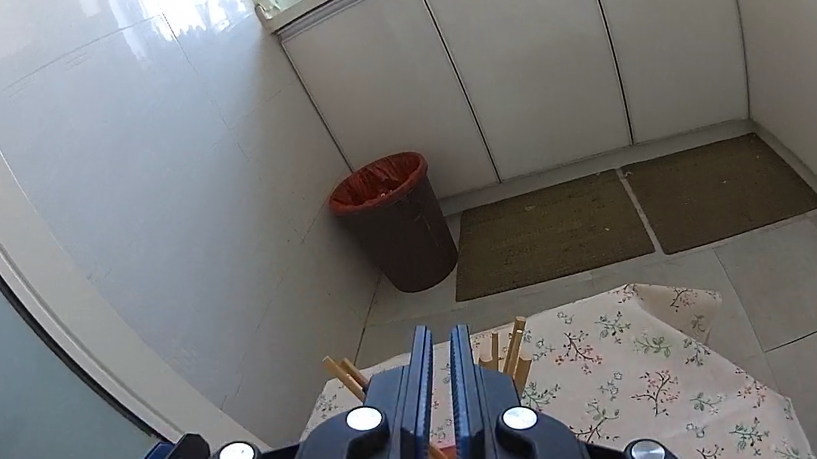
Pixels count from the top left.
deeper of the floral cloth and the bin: the bin
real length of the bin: 35.9 cm
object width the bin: 21.6 cm
